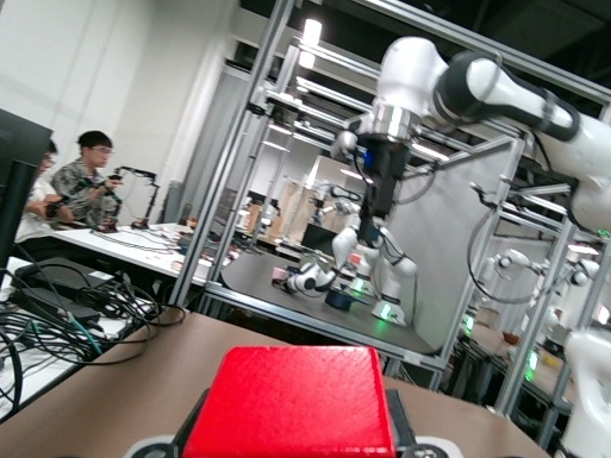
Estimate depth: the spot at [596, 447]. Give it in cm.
85.1
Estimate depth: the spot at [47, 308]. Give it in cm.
110.2
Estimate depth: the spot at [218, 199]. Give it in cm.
151.2
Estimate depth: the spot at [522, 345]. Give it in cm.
159.5
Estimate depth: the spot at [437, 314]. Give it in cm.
250.7
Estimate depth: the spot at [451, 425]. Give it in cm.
127.4
